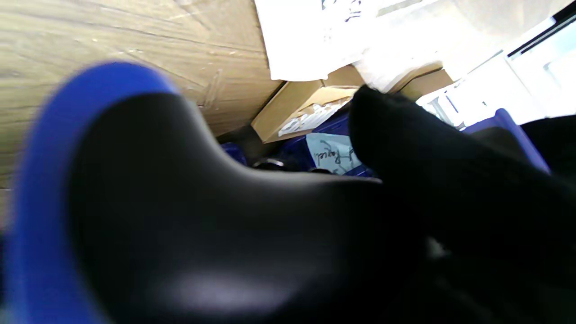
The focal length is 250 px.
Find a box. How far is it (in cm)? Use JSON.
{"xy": [307, 101], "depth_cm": 25.0}
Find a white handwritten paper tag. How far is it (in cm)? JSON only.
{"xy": [330, 149], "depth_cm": 45.1}
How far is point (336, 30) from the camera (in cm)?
21.1
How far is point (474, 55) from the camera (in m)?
0.608
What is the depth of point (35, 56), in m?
0.111
